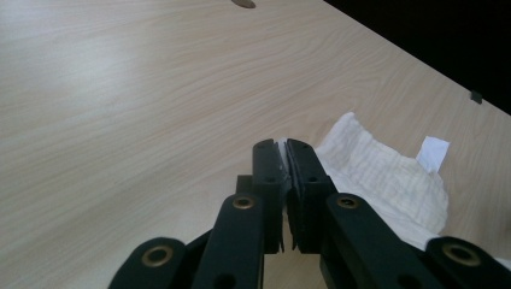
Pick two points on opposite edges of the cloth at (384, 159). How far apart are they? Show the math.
Real span ≈ 14.7 cm
Edges: (337, 123), (447, 208)
Span in pixels = √((447 − 337)² + (208 − 123)²) = 139 px
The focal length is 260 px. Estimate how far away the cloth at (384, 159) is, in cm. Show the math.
Depth = focal length × real span ÷ span in pixels = 260 × 14.7 ÷ 139 = 27.5 cm
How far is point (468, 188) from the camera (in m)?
0.313
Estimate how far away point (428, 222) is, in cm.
25.4
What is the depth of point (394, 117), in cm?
37.0
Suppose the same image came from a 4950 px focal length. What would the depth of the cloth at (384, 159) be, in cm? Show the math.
Depth = focal length × real span ÷ span in pixels = 4950 × 14.7 ÷ 139 = 523.5 cm
